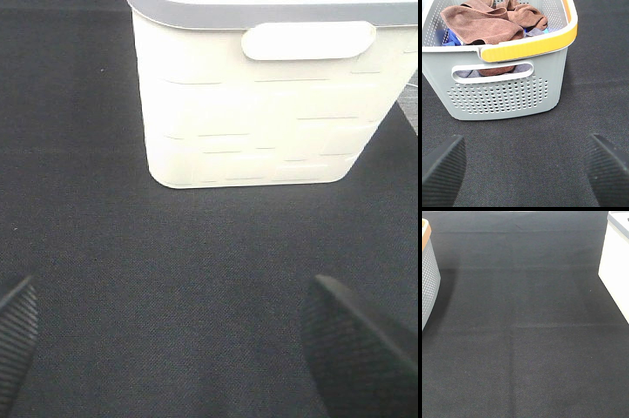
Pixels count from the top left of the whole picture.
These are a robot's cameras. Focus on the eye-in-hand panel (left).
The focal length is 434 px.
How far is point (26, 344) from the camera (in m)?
0.107
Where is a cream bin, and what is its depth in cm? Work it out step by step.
Pixel: (267, 97)
Endpoints: (140, 94), (399, 94)
Apparent size = 399 − 140 = 259 px
True size ≈ 20.2 cm
Depth = focal length × true size ÷ apparent size = 434 × 20.2 ÷ 259 = 33.8 cm
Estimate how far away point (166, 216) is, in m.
0.412
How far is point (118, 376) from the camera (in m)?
0.319
